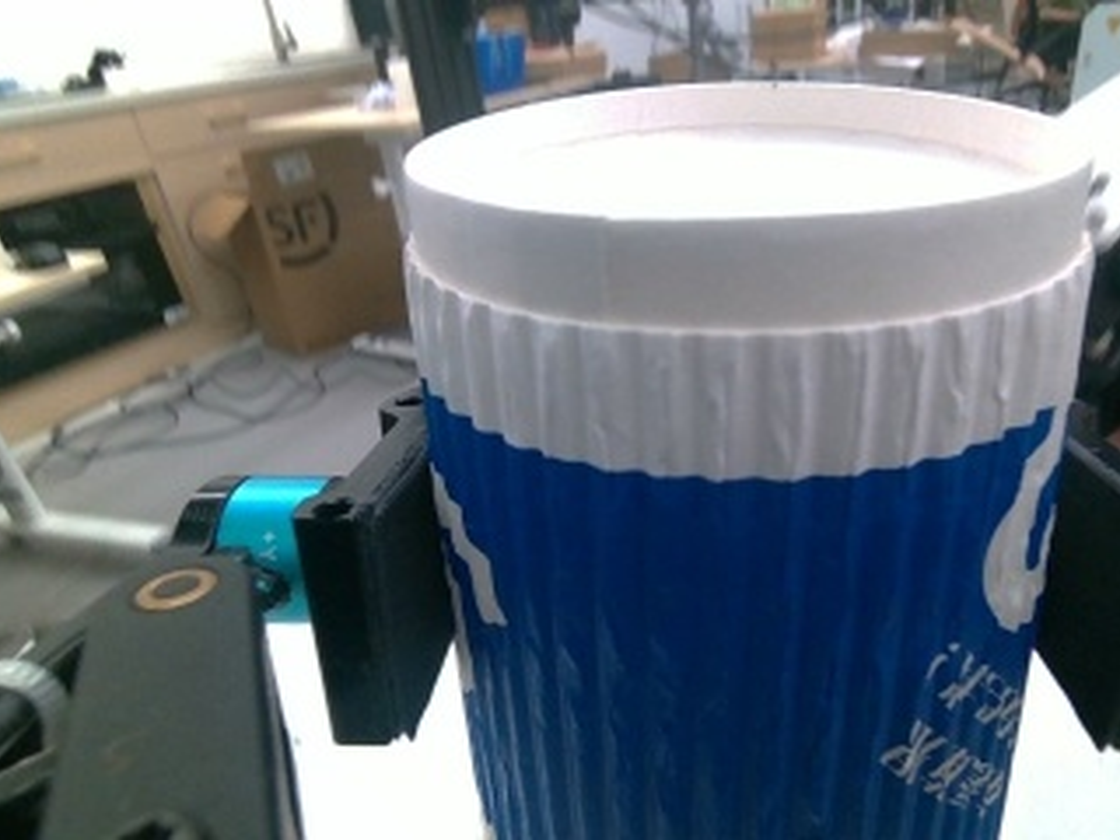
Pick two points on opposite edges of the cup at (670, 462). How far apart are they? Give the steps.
Physical size ≈ 5.9 cm
Edge pixels: (432, 462), (1058, 462)
Size in pixels = 1058 - 432 = 626 px
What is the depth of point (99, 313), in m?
2.30
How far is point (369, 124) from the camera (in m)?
2.01
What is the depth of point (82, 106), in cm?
217.1
